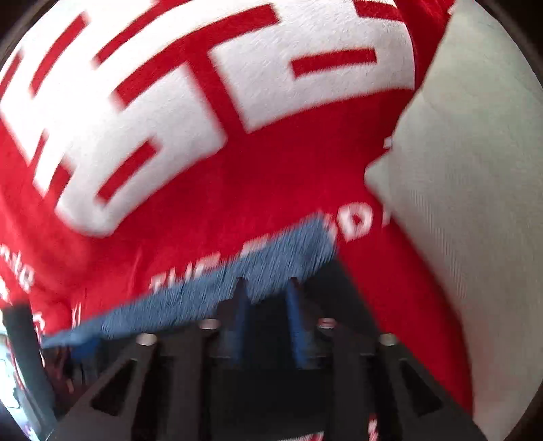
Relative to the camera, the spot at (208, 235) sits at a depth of 199 mm.
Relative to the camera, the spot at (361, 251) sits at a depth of 152 mm.
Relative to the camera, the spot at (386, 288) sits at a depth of 137 mm.
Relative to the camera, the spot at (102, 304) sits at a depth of 218 mm.
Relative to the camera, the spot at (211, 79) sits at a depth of 117 mm.
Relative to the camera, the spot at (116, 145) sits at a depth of 132 mm.
